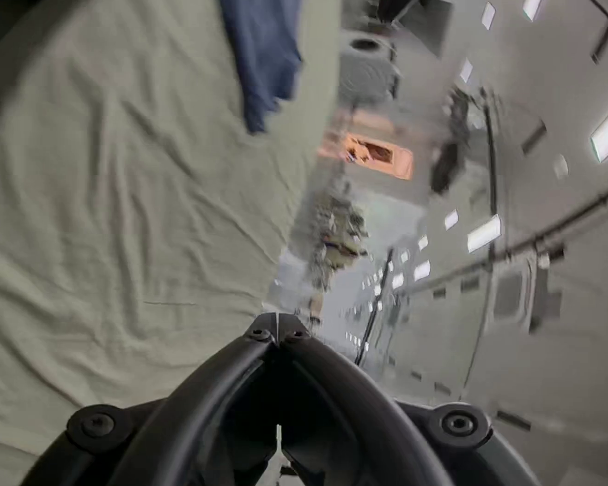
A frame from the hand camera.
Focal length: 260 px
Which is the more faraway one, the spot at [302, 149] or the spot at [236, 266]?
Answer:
the spot at [302, 149]
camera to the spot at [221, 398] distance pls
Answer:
6.6cm
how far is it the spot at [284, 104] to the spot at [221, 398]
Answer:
55.8cm
